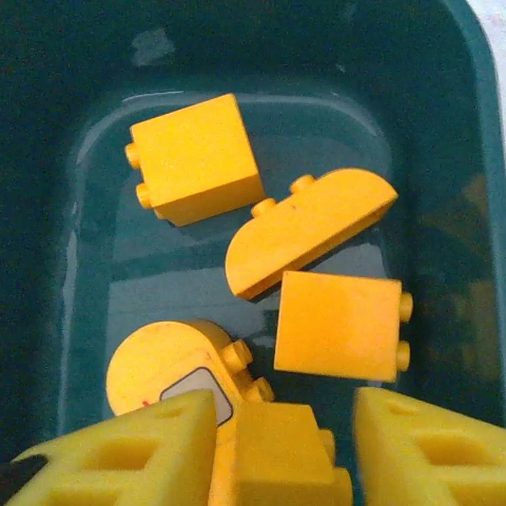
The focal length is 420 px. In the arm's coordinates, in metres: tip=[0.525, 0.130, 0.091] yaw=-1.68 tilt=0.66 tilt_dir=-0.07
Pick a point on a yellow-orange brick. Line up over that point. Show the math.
Yellow-orange brick: pixel (279, 452)
Where the gripper would land: (286, 403)
Error right in the image ≈ -0.001 m
Error up in the image ≈ -0.007 m
Image right, in the arm's axes = (cos(yaw), sin(yaw)) = (cos(-1.68), sin(-1.68)) = (-0.109, -0.994)
Image up, in the arm's axes = (-sin(yaw), cos(yaw)) = (0.994, -0.109)
Move = error right × image right + error up × image up = -0.001 × (-0.109, -0.994) + (-0.007) × (0.994, -0.109) = (-0.007, 0.002) m
New position = tip + move = (0.525, 0.130) + (-0.007, 0.002) = (0.518, 0.132) m
Length of the move = √((-0.007)² + 0.002²) = 0.007 m
Lined up to begin with (within 0.02 m)? 0.007 < 0.02, so yes
